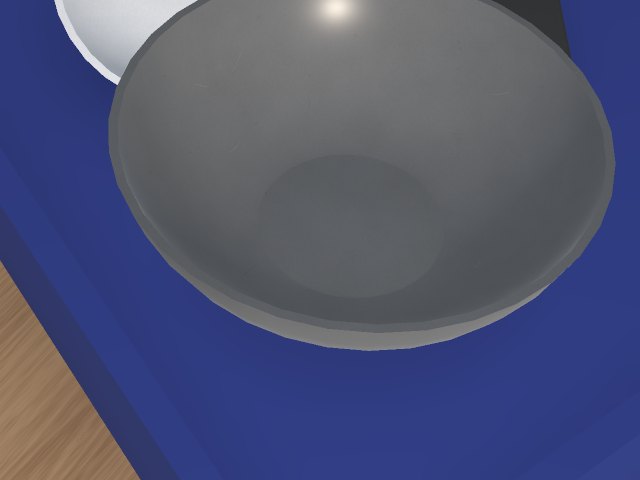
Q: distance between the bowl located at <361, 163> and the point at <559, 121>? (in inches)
2.9

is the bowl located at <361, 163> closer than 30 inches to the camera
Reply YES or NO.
YES

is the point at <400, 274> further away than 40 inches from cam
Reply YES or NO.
NO

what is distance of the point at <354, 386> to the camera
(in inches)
16.9

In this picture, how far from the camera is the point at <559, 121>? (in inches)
16.6

